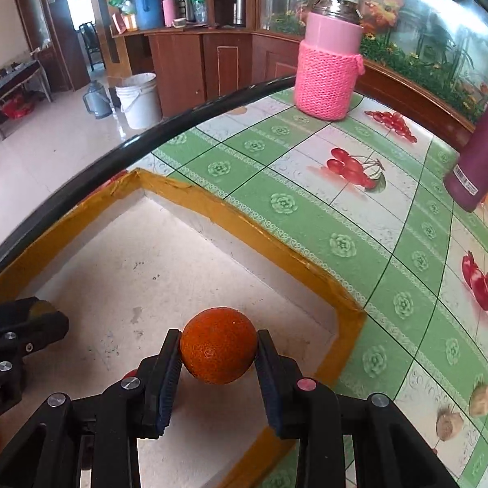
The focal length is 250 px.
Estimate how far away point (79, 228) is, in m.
0.164
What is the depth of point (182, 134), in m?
0.237
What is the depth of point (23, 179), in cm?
143.6
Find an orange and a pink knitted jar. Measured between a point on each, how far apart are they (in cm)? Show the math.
Orange: at (218, 351), depth ≈ 9.8 cm
Pink knitted jar: at (327, 82), depth ≈ 20.8 cm
Gap in the image plane ≈ 28.6 cm
Depth gap = 20.8 - 9.8 = 11.0 cm
Distance = √(gap in the image plane² + depth gap²) = √(28.6² + 11.0²) = 30.6 cm
